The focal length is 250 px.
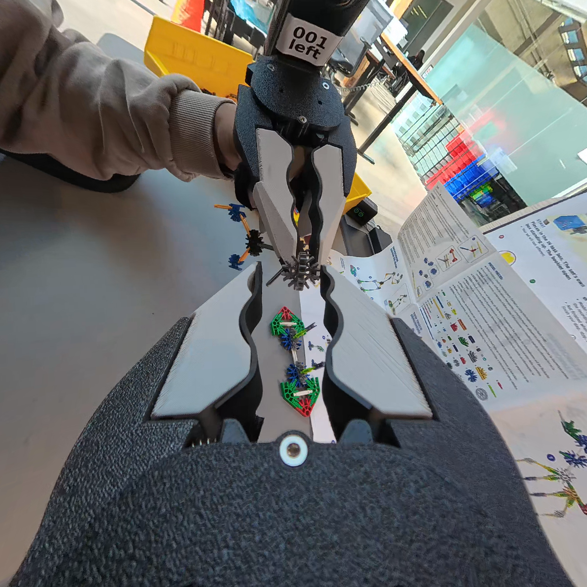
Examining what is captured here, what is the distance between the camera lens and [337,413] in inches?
2.94

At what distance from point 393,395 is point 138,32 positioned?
9.372ft

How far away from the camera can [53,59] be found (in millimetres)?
224

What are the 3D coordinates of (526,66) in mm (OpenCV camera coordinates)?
(3316, -3225, 3498)

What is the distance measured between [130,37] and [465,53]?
17.771ft

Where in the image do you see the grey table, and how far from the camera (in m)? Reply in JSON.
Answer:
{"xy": [95, 270], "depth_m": 0.289}

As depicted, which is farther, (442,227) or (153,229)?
(442,227)

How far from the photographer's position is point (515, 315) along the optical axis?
0.325 meters

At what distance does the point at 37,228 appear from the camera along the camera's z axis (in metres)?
0.276

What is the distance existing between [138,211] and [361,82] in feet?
14.638

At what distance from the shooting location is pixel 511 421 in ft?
1.022

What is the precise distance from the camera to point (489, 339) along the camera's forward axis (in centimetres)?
34.3

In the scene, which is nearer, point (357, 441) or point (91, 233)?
point (357, 441)

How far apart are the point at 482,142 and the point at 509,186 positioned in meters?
0.825

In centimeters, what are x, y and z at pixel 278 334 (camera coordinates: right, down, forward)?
(-2.3, 6.4, 38.3)

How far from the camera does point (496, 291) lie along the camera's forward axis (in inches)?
13.60

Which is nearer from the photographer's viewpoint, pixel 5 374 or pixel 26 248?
pixel 5 374

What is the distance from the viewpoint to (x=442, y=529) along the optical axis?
42 mm

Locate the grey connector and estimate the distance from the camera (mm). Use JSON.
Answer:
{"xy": [298, 270], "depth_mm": 150}
